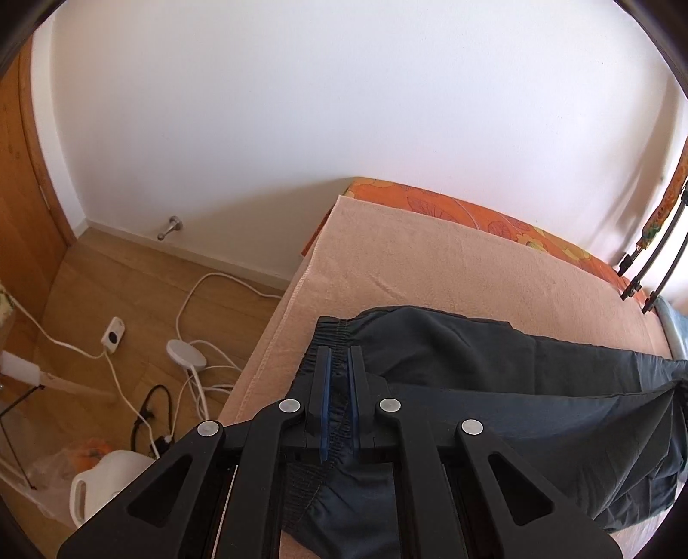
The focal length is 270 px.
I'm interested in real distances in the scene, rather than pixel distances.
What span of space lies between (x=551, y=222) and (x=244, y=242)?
2.037ft

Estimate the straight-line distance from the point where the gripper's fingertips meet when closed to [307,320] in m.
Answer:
0.072

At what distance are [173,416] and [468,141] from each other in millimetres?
697

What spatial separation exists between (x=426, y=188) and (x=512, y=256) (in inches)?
6.75

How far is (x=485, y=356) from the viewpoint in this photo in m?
0.172

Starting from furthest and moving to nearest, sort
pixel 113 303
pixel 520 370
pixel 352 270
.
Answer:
pixel 113 303 → pixel 352 270 → pixel 520 370

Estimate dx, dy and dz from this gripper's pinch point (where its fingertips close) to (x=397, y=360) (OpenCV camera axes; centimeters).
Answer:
(3.9, 1.4, 4.0)

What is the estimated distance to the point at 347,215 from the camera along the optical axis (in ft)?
0.974

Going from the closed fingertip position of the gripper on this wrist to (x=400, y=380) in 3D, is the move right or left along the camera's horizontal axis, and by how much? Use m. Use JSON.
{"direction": "right", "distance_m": 0.040}

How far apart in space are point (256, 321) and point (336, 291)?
16.08 inches

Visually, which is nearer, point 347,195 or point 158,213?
point 347,195

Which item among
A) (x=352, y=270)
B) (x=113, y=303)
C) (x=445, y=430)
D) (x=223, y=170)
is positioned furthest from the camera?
(x=113, y=303)

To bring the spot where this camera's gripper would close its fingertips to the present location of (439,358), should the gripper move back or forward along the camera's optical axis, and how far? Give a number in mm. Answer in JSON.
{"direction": "forward", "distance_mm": 42}

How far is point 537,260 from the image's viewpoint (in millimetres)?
275

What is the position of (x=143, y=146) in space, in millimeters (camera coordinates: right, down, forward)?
(-452, -324, 423)

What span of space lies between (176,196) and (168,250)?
0.225 meters

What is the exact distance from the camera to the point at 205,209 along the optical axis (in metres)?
0.525

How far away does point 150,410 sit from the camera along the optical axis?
401 mm

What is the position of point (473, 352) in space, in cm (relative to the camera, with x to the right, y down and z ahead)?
(9.8, 4.8, 17.2)

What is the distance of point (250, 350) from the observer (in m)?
0.530

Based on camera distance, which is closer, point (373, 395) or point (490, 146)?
point (373, 395)

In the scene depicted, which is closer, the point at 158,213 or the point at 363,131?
the point at 363,131

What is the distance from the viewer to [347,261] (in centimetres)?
24.6

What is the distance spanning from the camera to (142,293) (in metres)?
0.584

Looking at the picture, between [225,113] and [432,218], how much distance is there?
37.5 cm

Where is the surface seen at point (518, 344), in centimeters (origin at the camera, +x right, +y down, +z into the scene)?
(14.9, 4.8, 18.0)

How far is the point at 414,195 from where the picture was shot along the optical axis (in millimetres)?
355
